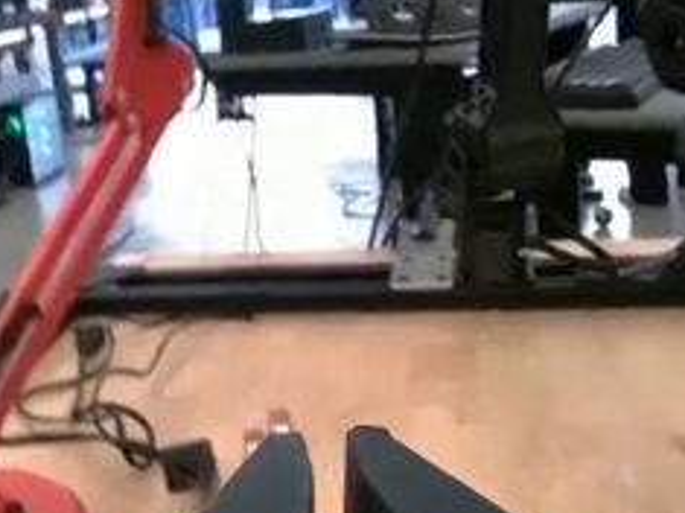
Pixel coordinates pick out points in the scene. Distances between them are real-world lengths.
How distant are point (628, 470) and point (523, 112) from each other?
293mm

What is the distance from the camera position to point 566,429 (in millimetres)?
593

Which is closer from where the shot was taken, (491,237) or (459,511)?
(459,511)

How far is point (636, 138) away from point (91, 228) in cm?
81.0

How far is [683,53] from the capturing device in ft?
1.67

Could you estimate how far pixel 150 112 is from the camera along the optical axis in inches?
18.67

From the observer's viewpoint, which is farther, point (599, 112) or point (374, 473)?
point (599, 112)

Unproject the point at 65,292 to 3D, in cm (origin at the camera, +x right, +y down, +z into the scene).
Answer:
(-13.8, 1.8, 45.7)

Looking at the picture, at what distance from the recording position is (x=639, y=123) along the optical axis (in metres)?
1.12

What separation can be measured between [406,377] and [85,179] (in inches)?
11.66

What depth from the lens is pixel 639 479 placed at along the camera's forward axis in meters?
0.54

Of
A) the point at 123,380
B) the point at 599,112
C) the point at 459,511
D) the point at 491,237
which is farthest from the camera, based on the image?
the point at 599,112

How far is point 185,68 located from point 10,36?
4763 millimetres

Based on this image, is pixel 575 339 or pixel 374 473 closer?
pixel 374 473

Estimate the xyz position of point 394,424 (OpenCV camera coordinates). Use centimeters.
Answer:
(3.2, 10.7, 60.7)

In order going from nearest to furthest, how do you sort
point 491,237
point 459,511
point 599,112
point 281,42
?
point 459,511 → point 491,237 → point 599,112 → point 281,42

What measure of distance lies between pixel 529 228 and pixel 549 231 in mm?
28

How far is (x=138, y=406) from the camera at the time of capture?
650mm

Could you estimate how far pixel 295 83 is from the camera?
1.37 metres

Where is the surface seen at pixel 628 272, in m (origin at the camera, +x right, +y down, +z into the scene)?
(0.223, 0.014, 0.781)

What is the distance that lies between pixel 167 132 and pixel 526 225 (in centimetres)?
38.6

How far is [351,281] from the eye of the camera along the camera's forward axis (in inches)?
33.11

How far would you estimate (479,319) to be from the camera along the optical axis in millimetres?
764
